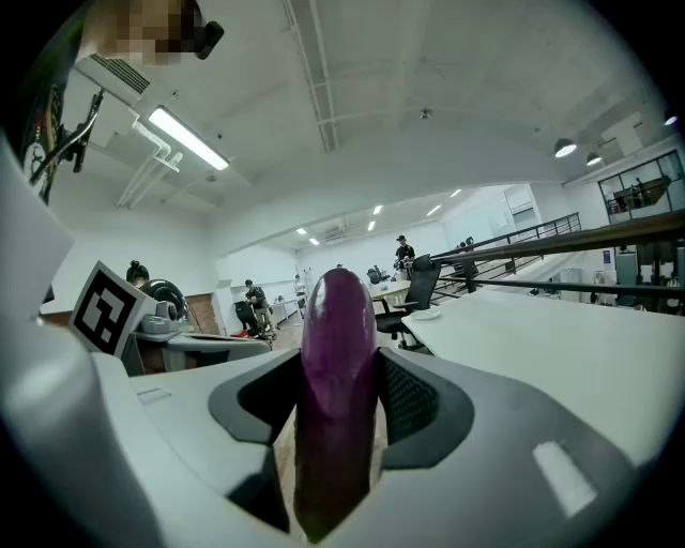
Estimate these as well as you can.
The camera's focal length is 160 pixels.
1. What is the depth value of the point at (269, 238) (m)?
approximately 2.88 m
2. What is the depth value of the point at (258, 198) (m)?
approximately 2.76 m
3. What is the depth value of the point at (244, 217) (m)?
approximately 2.79 m
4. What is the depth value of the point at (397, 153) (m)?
approximately 2.56 m
